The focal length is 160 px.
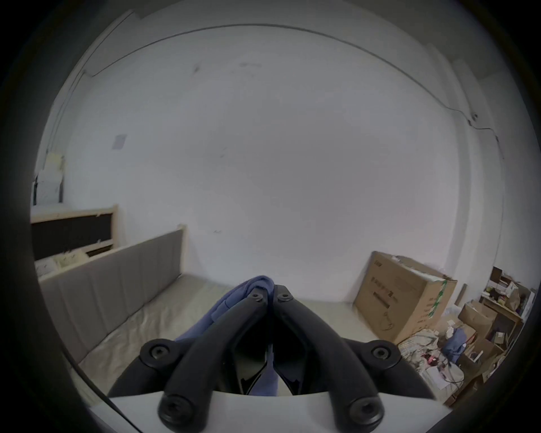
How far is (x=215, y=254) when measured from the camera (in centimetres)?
113.4

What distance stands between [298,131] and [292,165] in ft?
0.851

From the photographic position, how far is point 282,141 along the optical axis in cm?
104.9

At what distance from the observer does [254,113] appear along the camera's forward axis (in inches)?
40.49

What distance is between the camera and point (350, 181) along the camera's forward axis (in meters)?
1.069

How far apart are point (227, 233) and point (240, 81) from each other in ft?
4.104

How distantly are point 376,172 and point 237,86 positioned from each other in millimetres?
1318

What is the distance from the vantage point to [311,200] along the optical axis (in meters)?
1.090

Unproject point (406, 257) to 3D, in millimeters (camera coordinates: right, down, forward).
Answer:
(1261, 380, 1107)

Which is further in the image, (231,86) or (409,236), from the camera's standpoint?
(409,236)

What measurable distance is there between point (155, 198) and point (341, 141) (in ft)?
5.062

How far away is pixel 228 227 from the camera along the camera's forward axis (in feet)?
3.663

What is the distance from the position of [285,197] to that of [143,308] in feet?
3.709

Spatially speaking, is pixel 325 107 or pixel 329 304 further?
pixel 329 304

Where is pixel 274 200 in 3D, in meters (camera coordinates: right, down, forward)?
(0.022, -0.115, 1.094)

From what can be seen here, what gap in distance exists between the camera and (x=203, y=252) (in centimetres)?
113.3

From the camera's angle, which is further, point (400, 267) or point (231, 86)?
point (231, 86)

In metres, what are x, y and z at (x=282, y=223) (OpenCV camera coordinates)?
(0.077, 0.044, 1.110)

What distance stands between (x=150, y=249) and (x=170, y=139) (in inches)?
36.05

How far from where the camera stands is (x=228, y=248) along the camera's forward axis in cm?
113.0

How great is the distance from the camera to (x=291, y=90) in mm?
1005
